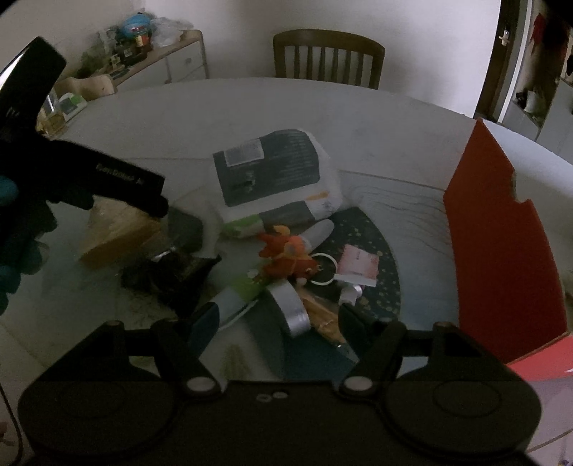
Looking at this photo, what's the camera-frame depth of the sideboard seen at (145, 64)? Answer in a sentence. The camera is separated from the sideboard seen at (145, 64) by 64.9 centimeters.
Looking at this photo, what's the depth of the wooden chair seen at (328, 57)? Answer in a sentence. The camera is separated from the wooden chair seen at (328, 57) by 90.1 centimeters.
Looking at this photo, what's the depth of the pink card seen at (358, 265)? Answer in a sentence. The camera is separated from the pink card seen at (358, 265) by 18.5 centimeters.
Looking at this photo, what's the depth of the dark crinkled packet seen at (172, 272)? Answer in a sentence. The camera is separated from the dark crinkled packet seen at (172, 272) by 18.9 centimeters.
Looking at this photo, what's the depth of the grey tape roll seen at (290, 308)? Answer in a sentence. The camera is separated from the grey tape roll seen at (290, 308) by 15.7 centimeters.
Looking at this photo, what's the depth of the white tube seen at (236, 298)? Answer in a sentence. The camera is separated from the white tube seen at (236, 298) by 18.6 centimeters.
